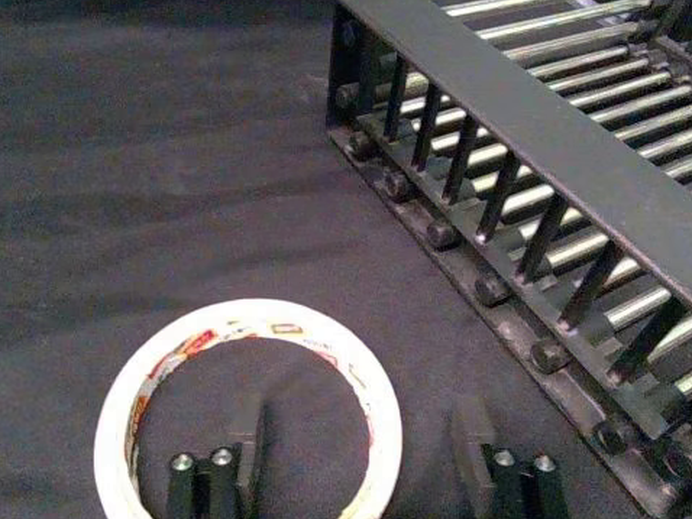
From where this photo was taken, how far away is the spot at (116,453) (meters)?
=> Depth: 0.165 meters.
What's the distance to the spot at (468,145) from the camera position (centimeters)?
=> I'd estimate 21.1 centimeters.
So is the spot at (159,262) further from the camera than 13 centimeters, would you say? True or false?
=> true
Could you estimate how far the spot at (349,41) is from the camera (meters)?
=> About 0.250 meters.
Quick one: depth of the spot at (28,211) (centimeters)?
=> Roughly 23.9 centimeters.
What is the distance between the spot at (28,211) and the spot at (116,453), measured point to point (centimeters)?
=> Roughly 12.6 centimeters in a straight line.
